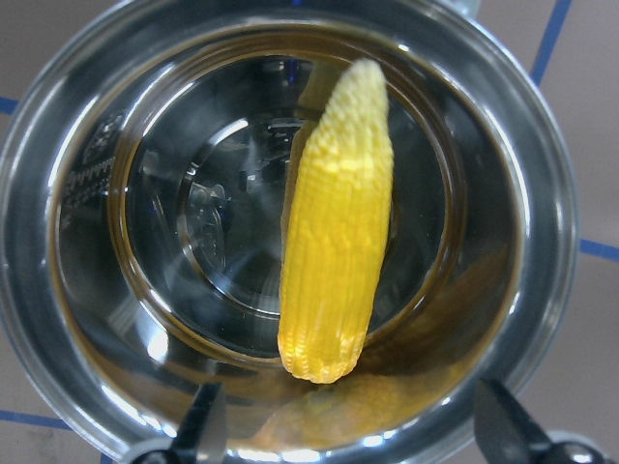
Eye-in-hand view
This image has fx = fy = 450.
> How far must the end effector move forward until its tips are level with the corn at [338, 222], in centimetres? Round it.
In the pointing direction, the distance still to close between the jaws and the corn at [338, 222] is 4 centimetres.
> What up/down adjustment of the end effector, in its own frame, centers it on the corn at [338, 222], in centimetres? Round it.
The up/down move of the end effector in its own frame that lines it up with the corn at [338, 222] is 6 centimetres up.
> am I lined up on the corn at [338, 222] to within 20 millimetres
no
